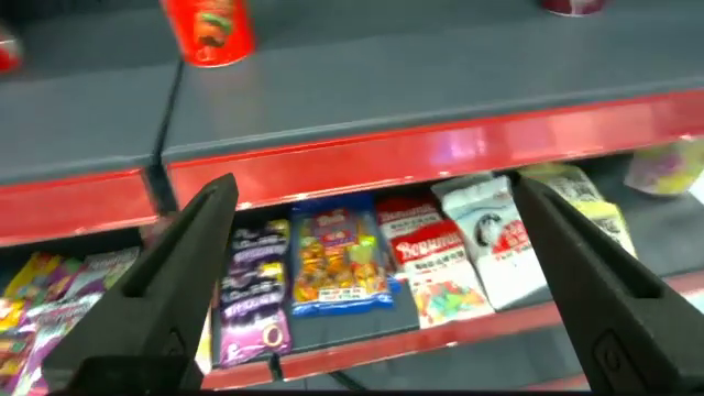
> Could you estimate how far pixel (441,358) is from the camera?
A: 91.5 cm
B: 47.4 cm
A: 91.5 cm
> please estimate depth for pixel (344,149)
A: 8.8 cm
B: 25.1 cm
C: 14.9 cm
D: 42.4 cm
B: 25.1 cm
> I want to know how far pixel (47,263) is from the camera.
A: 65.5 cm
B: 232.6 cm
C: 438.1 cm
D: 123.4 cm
A: 65.5 cm
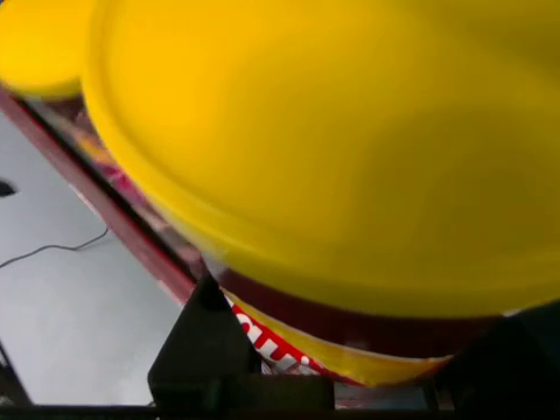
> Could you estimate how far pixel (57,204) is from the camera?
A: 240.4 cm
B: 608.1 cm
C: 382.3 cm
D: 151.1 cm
D: 151.1 cm
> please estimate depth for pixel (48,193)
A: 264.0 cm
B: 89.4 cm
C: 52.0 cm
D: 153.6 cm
D: 153.6 cm
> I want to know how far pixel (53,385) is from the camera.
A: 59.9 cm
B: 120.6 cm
B: 120.6 cm
